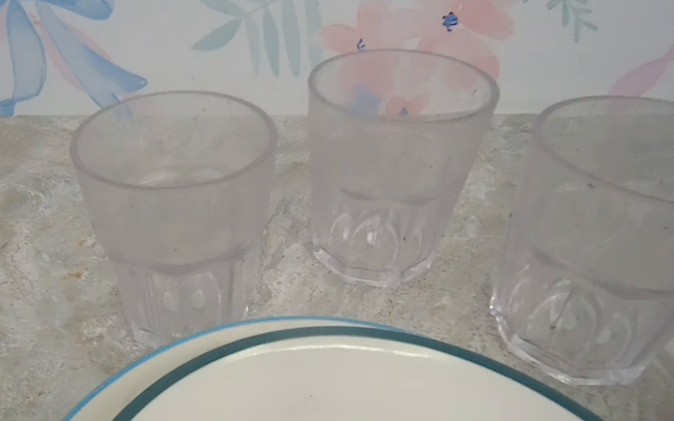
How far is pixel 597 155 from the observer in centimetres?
27.6

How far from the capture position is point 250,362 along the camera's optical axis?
0.184m

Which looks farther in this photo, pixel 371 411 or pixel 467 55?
pixel 467 55

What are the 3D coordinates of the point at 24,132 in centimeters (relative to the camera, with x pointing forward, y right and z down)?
(39.4, -25.1, -6.0)

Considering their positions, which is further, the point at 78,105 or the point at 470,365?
the point at 78,105

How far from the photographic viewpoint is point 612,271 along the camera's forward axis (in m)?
0.219

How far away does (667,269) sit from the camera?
0.213 m

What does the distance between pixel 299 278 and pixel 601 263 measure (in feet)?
0.446

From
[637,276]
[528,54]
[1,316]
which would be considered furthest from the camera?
[528,54]

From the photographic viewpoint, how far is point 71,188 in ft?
1.111

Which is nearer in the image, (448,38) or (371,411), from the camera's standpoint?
(371,411)

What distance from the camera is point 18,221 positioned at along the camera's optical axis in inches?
11.93

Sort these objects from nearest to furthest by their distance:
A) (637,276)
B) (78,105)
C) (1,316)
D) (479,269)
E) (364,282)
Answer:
(637,276)
(1,316)
(364,282)
(479,269)
(78,105)

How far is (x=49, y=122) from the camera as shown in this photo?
16.16 inches

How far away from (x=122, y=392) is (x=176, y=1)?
334mm

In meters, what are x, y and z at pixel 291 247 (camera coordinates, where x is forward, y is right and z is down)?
(0.315, -0.029, 0.022)

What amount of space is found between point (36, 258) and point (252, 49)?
0.248 m

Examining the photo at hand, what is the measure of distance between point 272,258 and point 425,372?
0.131 m

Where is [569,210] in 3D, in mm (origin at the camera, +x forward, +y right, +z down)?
(218, 80, 2)

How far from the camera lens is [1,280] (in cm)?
26.0

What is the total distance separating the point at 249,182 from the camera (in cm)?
20.0

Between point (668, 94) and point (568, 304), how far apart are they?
0.361m

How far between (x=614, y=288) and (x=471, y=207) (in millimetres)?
146
